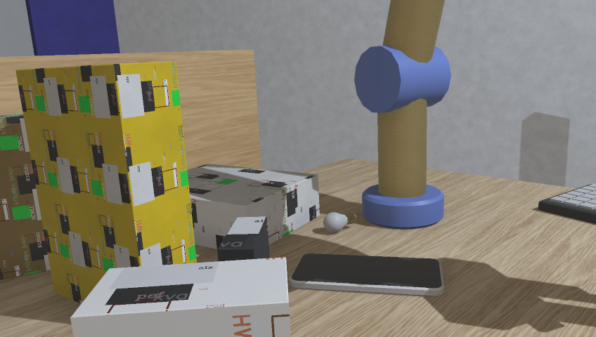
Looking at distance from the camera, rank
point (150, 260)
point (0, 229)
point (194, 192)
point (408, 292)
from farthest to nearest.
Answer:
point (194, 192)
point (0, 229)
point (408, 292)
point (150, 260)

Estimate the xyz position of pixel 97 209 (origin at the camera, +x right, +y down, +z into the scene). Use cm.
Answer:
(-16.6, 3.4, 40.4)

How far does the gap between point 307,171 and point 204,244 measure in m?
0.39

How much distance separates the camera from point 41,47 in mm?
1689

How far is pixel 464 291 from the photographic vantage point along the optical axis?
1.452ft

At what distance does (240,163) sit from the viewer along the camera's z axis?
122.3cm

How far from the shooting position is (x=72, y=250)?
0.44 m

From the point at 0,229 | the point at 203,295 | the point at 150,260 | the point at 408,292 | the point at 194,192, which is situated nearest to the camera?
the point at 203,295

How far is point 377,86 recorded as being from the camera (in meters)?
0.59

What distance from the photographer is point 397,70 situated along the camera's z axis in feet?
1.84

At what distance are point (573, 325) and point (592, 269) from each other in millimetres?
118

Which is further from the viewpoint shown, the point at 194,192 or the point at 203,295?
the point at 194,192

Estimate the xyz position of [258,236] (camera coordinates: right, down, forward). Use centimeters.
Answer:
(-3.1, 5.4, 38.7)

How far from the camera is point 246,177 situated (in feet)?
2.17

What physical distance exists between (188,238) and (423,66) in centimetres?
34.2

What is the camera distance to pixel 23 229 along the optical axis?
0.52m

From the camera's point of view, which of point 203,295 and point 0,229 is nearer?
point 203,295

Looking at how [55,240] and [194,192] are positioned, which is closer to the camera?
[55,240]

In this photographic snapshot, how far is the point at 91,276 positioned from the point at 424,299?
0.970 ft

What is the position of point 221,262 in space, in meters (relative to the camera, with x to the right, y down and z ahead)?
(-0.055, 0.068, 0.351)

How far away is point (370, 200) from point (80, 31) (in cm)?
155.1

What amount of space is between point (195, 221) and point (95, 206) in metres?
0.18

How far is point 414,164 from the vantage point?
609 millimetres
